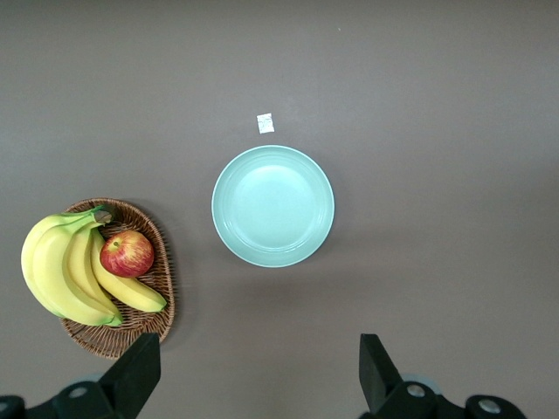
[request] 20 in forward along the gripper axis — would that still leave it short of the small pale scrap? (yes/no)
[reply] No
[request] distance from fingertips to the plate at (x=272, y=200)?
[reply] 16.0 in
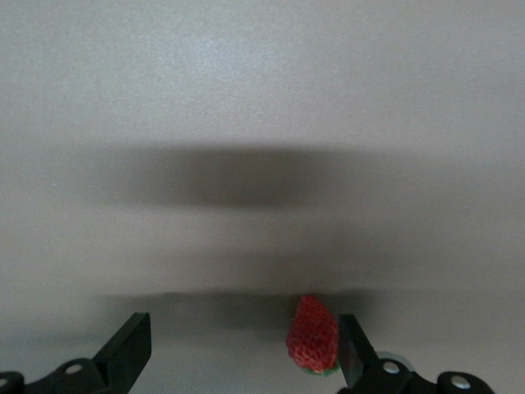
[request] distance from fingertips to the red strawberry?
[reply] 1.4 in
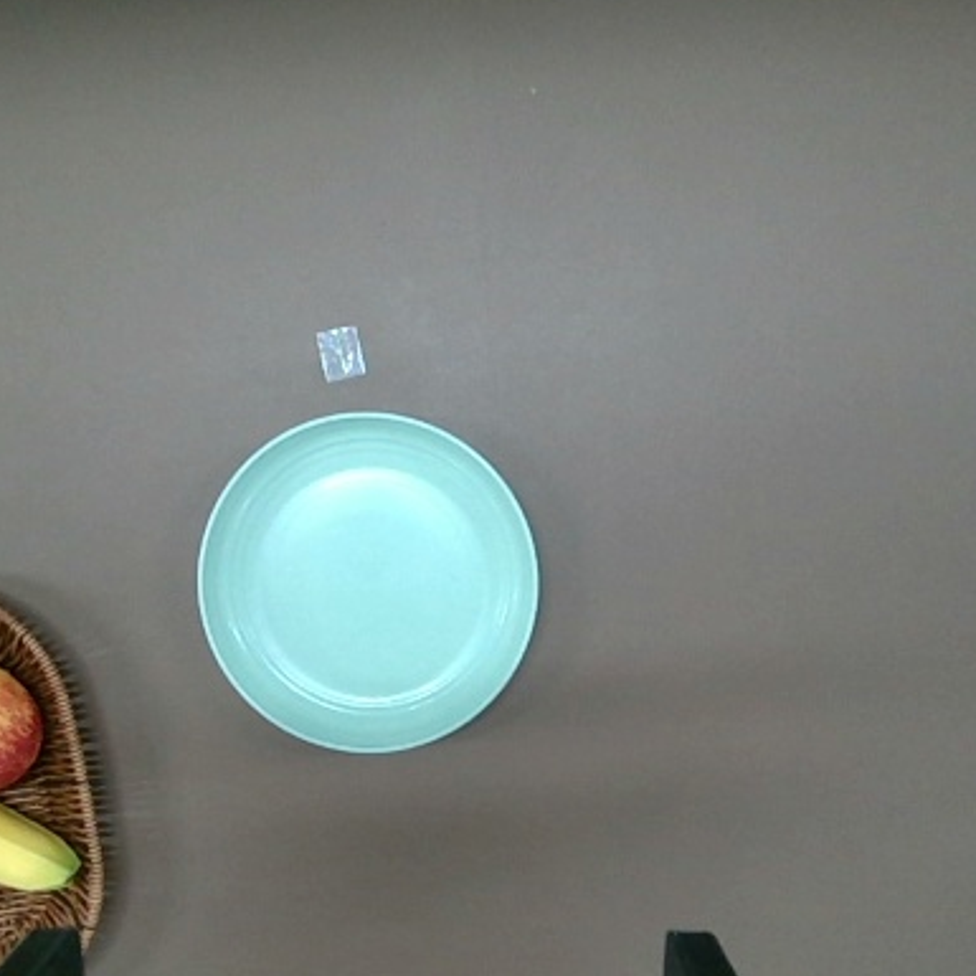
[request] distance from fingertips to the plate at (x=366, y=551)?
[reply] 16.9 in
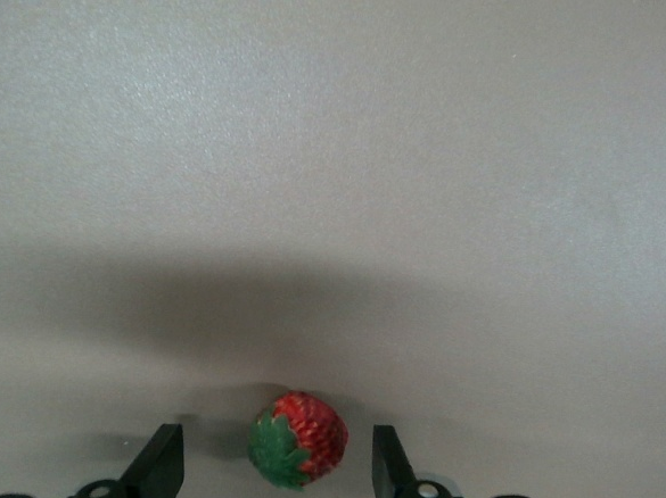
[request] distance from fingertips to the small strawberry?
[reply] 1.0 in
